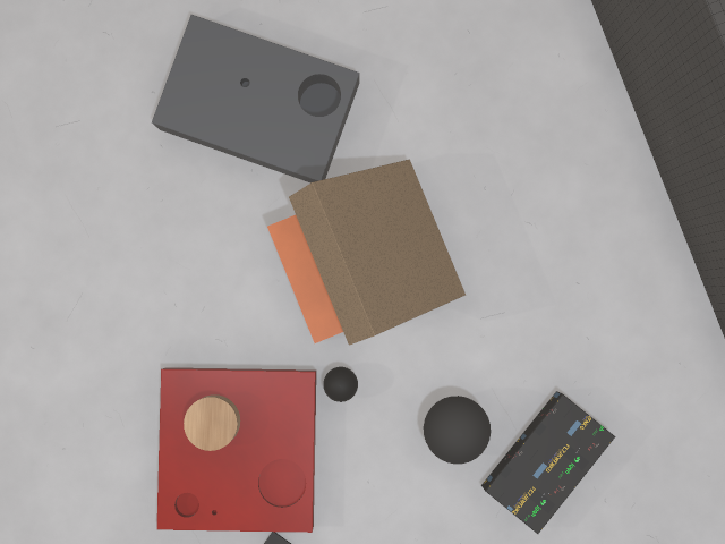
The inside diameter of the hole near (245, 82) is 0.4 in.
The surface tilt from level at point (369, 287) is 43 deg.
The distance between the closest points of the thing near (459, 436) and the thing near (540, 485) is 1.1 in.
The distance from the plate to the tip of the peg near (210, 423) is 0.9 in.
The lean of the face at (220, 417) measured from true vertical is 90 deg.
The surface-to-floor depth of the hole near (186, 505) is 0.3 in.
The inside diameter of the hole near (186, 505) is 1.0 in.
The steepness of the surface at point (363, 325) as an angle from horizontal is 46 deg.
